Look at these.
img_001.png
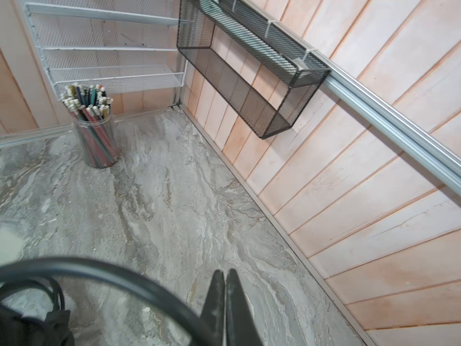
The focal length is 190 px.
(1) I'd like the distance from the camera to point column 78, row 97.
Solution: Its depth is about 0.392 m.
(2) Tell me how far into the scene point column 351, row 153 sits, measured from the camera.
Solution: That's 0.418 m.
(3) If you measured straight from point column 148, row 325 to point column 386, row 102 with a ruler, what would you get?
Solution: It comes to 0.565 m.
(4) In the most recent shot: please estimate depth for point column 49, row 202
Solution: Roughly 0.419 m.
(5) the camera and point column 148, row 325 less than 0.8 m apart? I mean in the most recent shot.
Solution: Yes
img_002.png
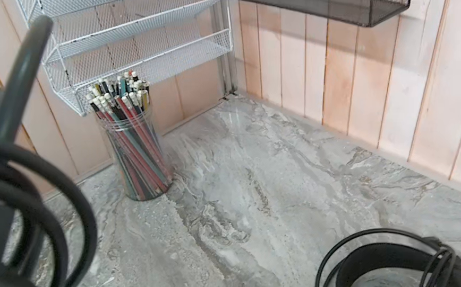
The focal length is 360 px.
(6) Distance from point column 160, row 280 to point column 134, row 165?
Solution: Best guess: 0.182 m.
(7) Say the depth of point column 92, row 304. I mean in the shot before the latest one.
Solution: Estimated at 0.352 m.
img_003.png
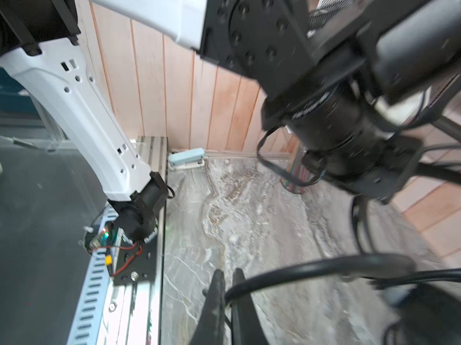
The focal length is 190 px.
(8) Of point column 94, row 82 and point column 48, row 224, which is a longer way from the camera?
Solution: Point column 48, row 224 is the farther one.
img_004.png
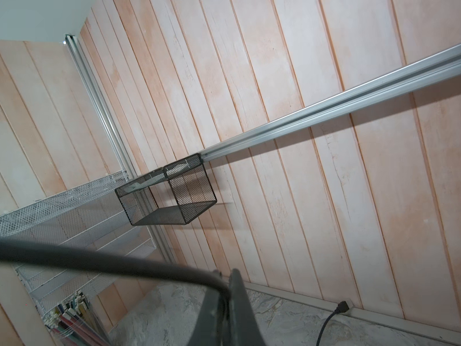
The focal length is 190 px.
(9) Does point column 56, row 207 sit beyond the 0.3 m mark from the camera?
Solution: Yes
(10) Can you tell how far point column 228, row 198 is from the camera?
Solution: About 0.552 m from the camera.
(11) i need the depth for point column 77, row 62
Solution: It's roughly 0.713 m from the lens.
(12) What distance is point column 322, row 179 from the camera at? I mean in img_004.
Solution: 0.384 m from the camera.
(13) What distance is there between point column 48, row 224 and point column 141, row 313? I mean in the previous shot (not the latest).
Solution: They're about 0.259 m apart.
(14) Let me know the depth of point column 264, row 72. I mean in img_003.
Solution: Close to 0.124 m.
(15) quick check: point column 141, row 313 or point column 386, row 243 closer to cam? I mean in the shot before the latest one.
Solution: The nearer one is point column 141, row 313.
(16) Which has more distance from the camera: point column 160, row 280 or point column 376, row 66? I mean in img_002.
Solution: It's point column 376, row 66.
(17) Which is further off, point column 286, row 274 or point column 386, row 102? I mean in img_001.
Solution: Probably point column 286, row 274.
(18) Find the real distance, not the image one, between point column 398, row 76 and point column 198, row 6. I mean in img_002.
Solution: approx 0.381 m
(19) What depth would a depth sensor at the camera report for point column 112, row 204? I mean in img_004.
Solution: It's roughly 0.729 m from the lens.
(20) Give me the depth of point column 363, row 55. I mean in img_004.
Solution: The camera is 0.291 m from point column 363, row 55.
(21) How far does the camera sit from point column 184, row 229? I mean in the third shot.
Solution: It's about 0.441 m away.
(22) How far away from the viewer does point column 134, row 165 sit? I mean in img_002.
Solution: Its depth is about 0.598 m.
